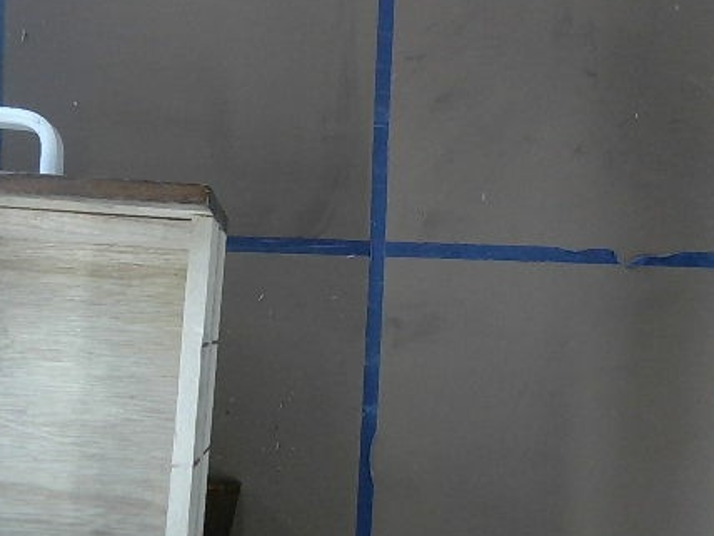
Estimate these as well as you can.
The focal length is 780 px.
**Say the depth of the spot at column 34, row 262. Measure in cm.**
about 37.3 cm

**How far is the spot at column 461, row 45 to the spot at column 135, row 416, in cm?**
about 29.9 cm

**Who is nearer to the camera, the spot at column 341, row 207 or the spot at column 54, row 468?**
the spot at column 54, row 468

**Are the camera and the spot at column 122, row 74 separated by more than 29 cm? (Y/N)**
Y

